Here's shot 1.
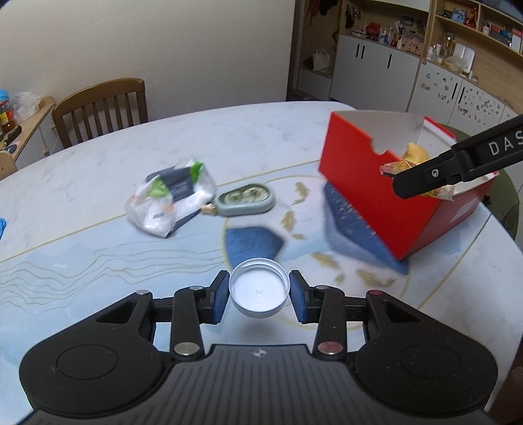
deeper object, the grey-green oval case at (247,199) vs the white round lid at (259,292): the grey-green oval case
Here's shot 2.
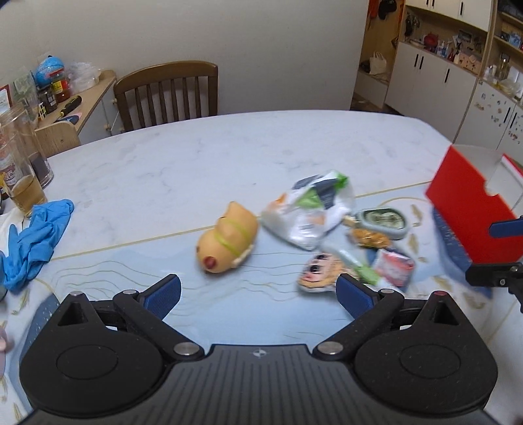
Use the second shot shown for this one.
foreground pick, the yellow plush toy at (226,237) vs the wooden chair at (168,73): the yellow plush toy
